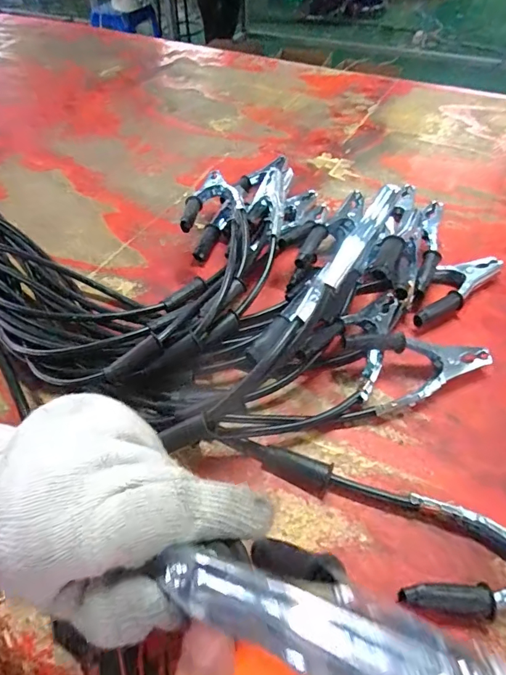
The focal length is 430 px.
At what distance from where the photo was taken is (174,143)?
2.684 feet

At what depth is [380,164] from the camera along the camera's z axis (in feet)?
2.436

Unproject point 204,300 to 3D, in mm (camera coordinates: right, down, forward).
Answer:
(-55, -43, 475)

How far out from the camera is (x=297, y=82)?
0.965 metres

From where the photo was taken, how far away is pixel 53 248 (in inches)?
23.85

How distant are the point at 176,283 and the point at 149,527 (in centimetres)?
42.9

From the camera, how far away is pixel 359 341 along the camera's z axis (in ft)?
1.446

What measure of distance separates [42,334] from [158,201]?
11.90 inches

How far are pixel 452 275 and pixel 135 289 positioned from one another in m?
0.399

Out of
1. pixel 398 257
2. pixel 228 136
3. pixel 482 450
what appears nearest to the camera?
pixel 482 450

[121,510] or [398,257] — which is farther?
[398,257]

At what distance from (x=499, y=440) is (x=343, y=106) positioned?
2.412 feet

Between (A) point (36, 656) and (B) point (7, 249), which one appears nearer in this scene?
(A) point (36, 656)

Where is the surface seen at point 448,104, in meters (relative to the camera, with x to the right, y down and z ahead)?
(0.397, -0.478, 0.869)

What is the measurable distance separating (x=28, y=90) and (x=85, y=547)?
1221mm

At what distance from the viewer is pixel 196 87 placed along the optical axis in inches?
40.07

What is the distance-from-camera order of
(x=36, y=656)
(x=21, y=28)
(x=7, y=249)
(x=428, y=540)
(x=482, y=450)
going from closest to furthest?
(x=36, y=656) → (x=428, y=540) → (x=482, y=450) → (x=7, y=249) → (x=21, y=28)

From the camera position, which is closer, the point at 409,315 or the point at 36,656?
the point at 36,656

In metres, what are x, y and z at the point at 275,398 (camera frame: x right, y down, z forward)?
(0.022, 0.060, 0.456)

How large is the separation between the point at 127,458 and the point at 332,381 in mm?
312

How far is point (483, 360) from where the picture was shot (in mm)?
457

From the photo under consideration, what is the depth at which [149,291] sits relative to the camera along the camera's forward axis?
0.557 m

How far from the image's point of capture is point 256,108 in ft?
2.938
